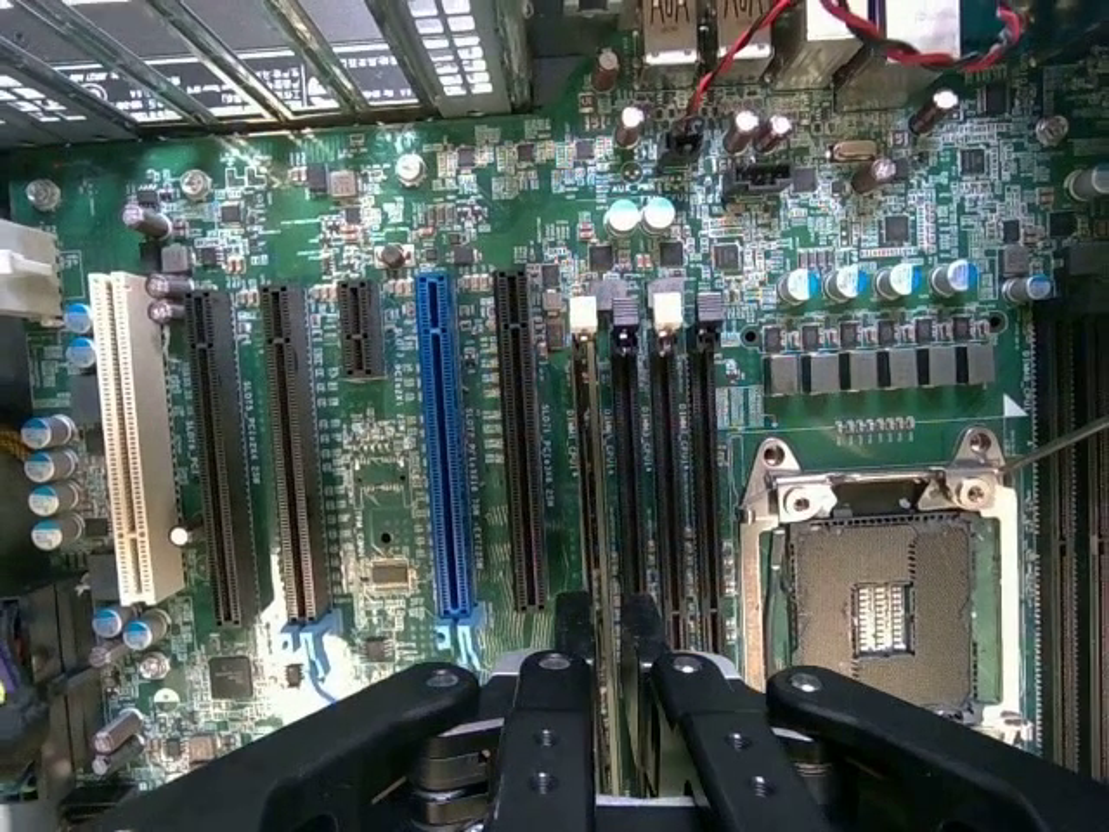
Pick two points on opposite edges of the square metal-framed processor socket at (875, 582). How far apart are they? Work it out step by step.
Real size ≈ 7.8 cm
Endpoints: (741, 586), (1020, 579)
Apparent size = √((1020 − 741)² + (586 − 579)²) = 279 px
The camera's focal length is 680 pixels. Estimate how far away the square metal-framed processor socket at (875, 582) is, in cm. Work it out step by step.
Depth = focal length × real size ÷ apparent size = 680 × 7.8 ÷ 279 = 19.0 cm
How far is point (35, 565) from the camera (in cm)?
18.7
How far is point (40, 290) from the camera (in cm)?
18.0
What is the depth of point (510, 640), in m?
0.19
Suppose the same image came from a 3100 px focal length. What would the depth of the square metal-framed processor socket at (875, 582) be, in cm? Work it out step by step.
Depth = focal length × real size ÷ apparent size = 3100 × 7.8 ÷ 279 = 86.7 cm
